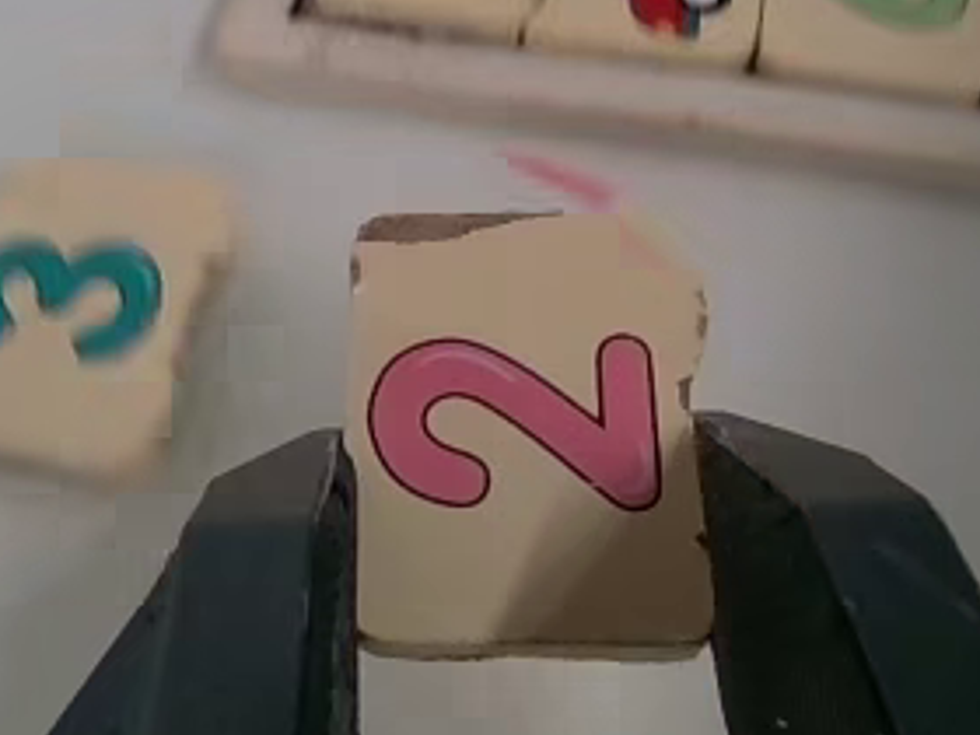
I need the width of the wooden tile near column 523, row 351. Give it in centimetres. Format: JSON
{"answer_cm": 2.4}

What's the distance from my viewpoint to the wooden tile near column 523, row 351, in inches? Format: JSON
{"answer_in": 4.0}

